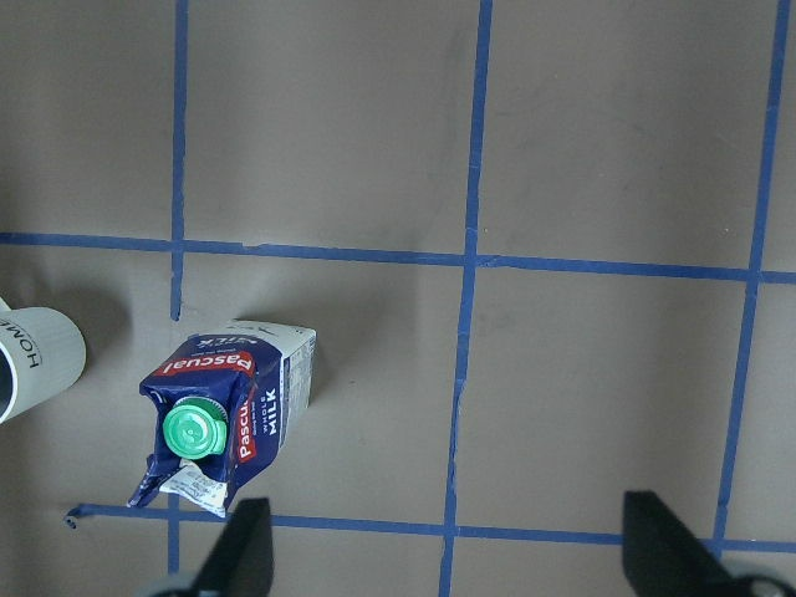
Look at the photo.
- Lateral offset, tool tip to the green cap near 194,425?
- Left 121 mm.
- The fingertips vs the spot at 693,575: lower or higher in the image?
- Higher.
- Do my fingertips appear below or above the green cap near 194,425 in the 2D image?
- Below.
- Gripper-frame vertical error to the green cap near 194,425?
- Down 21 mm.
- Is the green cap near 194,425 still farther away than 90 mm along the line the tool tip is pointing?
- Yes.
